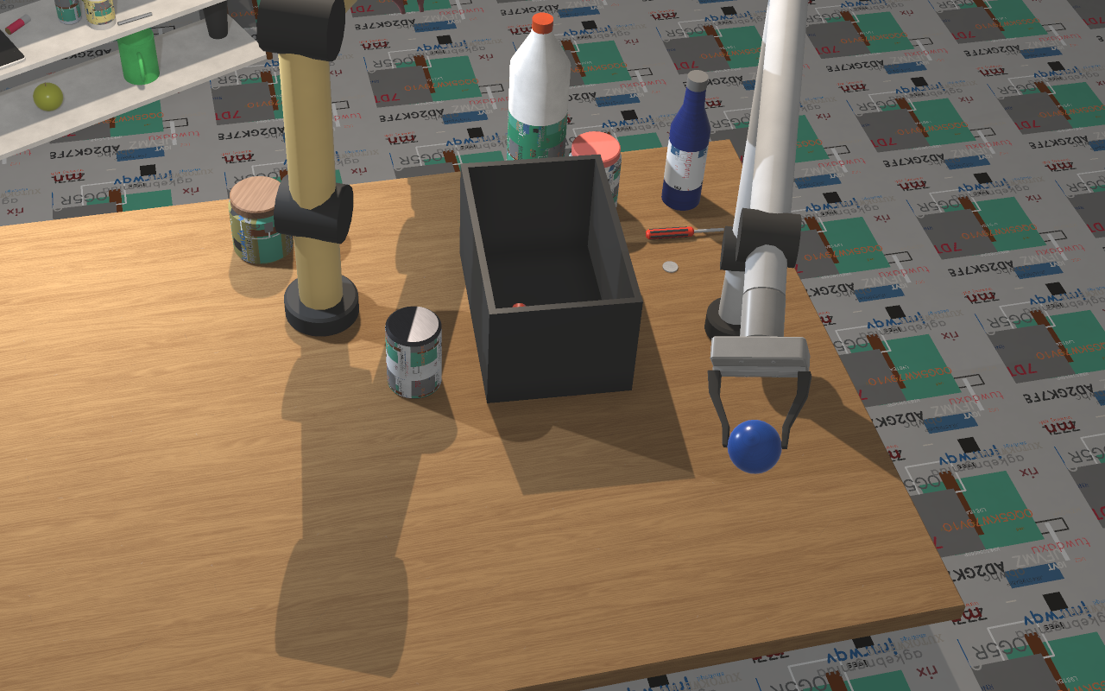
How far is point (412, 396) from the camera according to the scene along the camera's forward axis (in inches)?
82.98

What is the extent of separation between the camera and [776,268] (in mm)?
1703

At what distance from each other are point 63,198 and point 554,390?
1.83 meters

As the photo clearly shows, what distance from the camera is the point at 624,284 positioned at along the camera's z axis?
2.09 metres

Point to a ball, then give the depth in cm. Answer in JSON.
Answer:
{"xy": [754, 446], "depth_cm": 162.0}

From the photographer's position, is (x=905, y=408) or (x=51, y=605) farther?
(x=905, y=408)

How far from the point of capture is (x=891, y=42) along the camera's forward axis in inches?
161.60

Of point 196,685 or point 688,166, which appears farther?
point 688,166

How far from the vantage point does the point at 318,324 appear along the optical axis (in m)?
2.17

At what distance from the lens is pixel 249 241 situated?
7.363 ft

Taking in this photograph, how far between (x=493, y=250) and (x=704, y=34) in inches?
76.93

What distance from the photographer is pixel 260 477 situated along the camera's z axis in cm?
201.0

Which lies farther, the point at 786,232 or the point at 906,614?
the point at 906,614

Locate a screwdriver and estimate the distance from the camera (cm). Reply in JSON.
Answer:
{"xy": [676, 232], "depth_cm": 235.5}

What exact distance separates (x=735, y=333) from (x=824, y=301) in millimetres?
1277

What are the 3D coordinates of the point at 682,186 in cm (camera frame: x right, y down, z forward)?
(19.7, -24.1, 237.5)

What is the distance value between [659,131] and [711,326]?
1673 millimetres

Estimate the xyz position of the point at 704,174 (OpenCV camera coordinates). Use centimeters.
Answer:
(23.0, -26.1, 238.7)

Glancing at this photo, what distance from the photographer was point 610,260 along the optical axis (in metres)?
2.17
